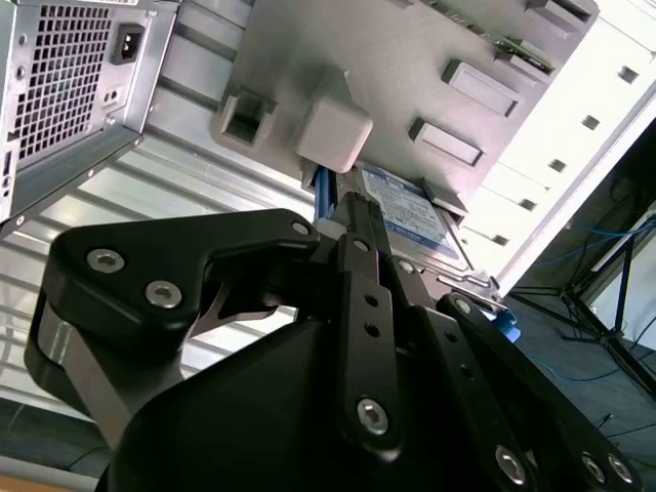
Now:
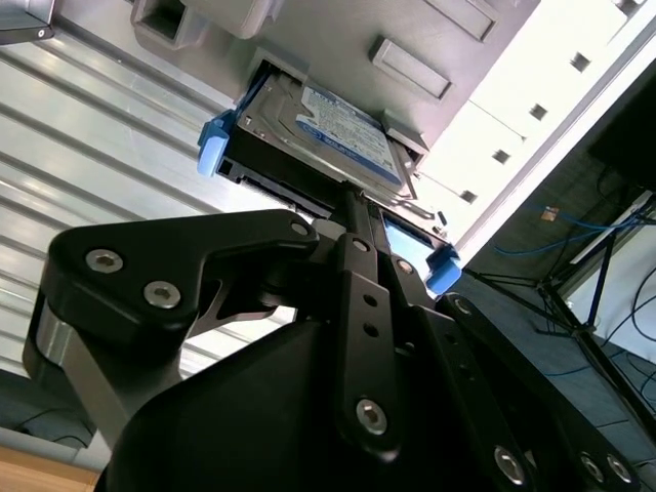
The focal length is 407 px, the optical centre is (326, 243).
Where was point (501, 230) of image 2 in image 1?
hidden
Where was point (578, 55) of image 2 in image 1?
[589, 117]
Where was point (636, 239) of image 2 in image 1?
[654, 240]
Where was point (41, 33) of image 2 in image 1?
[137, 142]
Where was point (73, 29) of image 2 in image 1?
[156, 132]
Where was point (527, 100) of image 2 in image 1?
[547, 156]
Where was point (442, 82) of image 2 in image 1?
[474, 152]
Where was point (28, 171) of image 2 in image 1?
hidden
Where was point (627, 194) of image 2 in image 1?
[641, 198]
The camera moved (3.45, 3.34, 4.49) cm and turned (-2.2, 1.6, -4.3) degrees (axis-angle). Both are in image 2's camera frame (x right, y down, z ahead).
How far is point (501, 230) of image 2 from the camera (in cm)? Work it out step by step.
Same point in image 1: hidden, so can't triangulate
Depth by eye ≈ 128.2 cm
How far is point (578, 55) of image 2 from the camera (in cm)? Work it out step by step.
Same point in image 1: (589, 117)
Lens distortion: small
With the camera's turn undone = (589, 117) rotated by (2.2, -1.6, 4.3) degrees = (585, 122)
Parallax in y = 122 - 55 = 67 px
Pixels from centre = 122 - 243 = -121 px
Depth = (focal length · move down - pixels from centre · move ahead) / parallax = (407 · 3.34 - (-121) · 4.49) / 67 = (1359.38 - (-543.29)) / 67 = 1902.67 / 67 = 28.4 cm
